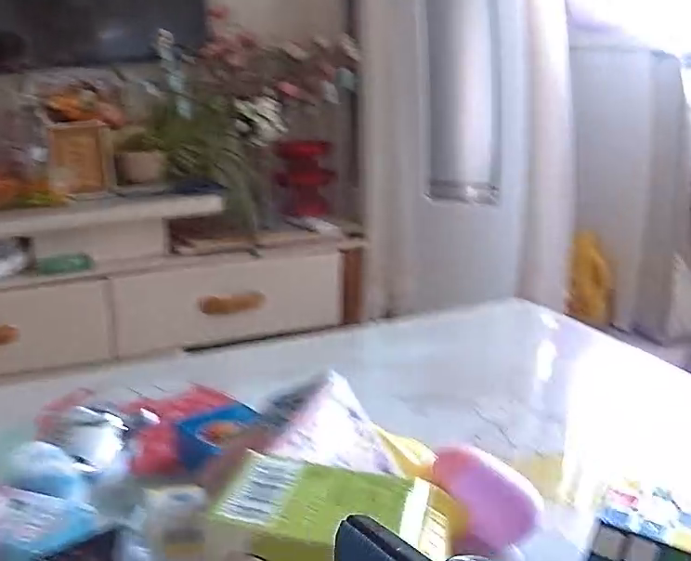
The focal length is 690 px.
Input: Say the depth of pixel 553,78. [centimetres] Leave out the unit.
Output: 149.4
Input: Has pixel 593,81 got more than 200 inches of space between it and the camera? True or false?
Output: False
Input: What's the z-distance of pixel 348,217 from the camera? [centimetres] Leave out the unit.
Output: 166.0
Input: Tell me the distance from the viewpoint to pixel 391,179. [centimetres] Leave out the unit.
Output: 150.8
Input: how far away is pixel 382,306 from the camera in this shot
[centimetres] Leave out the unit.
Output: 156.5
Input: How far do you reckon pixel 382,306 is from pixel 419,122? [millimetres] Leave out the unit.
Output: 413
